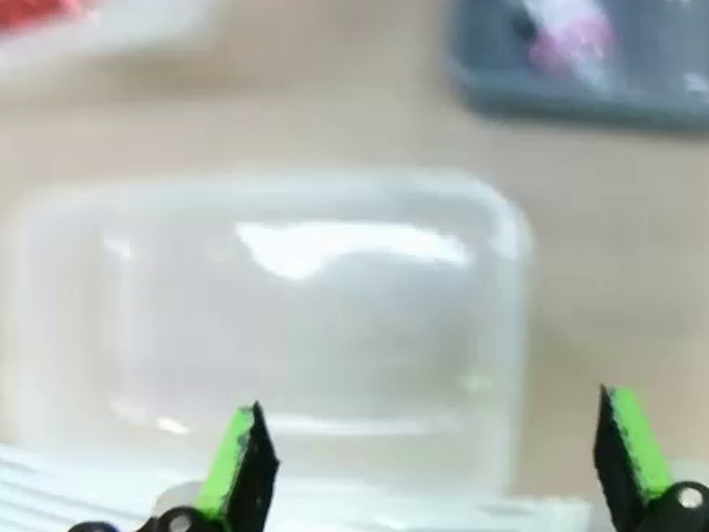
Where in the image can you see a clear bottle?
[545, 4]

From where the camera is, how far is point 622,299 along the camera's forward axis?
39.8 centimetres

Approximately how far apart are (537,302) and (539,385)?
61mm

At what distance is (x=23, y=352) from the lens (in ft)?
1.57

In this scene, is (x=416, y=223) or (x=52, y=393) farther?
(x=52, y=393)

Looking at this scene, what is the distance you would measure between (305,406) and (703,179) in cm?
34.8

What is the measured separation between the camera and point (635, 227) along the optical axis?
394mm

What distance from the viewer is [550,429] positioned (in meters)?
0.41

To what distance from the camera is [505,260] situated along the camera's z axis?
41.1cm

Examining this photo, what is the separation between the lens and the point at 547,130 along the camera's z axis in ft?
1.32

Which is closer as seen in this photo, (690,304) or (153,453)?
(690,304)

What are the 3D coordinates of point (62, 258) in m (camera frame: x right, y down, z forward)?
(-0.254, -0.007, 0.469)

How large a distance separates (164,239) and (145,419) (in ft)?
0.49

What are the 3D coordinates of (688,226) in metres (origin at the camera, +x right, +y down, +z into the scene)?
(0.246, -0.030, 0.387)

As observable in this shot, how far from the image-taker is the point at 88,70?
46.4 centimetres

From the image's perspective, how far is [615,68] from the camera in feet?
1.26

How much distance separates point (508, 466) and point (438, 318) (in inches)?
4.94
